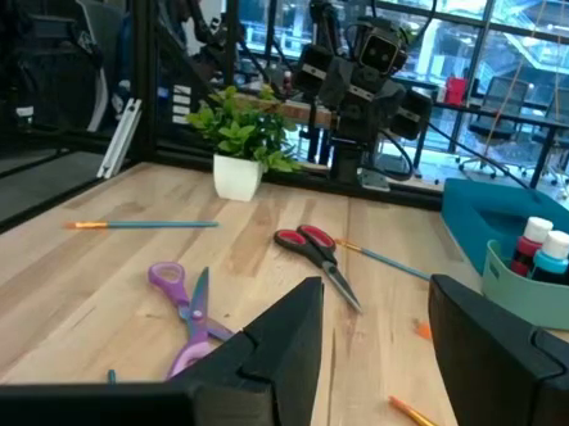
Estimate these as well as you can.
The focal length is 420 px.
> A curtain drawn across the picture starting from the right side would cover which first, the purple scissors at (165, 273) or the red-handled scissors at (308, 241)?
The red-handled scissors
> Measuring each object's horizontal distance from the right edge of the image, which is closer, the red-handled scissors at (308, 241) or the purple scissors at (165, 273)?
The red-handled scissors
